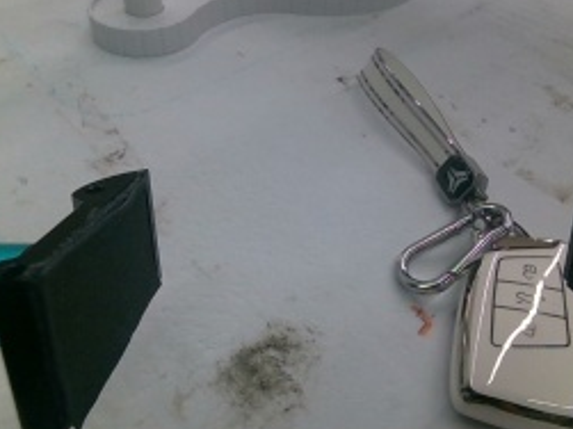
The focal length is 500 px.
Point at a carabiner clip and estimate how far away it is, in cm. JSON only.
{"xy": [487, 217], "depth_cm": 17.9}
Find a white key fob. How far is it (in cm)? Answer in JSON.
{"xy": [528, 389], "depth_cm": 13.8}
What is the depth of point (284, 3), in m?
0.302
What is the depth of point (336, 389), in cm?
14.9
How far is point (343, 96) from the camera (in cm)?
25.1
